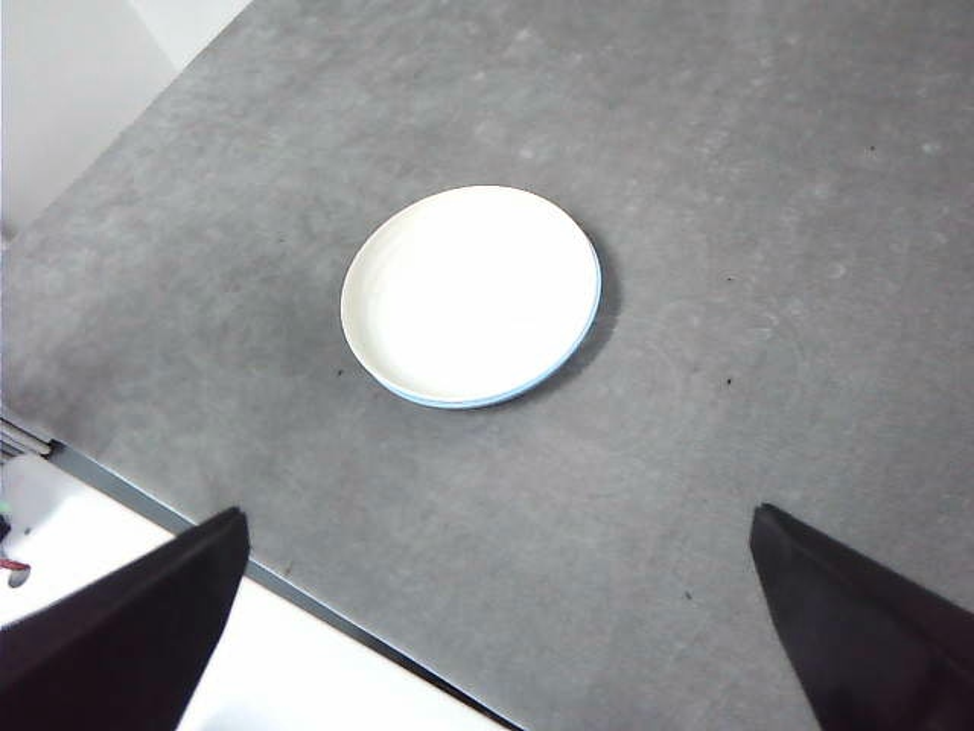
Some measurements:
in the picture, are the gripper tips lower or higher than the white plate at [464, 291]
Lower

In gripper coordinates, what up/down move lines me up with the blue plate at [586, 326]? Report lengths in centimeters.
Down by 9 centimeters

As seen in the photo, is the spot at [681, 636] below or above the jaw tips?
Below

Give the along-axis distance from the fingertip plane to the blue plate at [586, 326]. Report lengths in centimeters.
Roughly 38 centimeters

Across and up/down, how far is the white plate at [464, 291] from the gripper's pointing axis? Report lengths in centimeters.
Left by 3 centimeters and down by 8 centimeters

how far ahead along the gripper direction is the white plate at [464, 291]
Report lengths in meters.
Roughly 0.44 meters

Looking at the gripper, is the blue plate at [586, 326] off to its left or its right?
Right

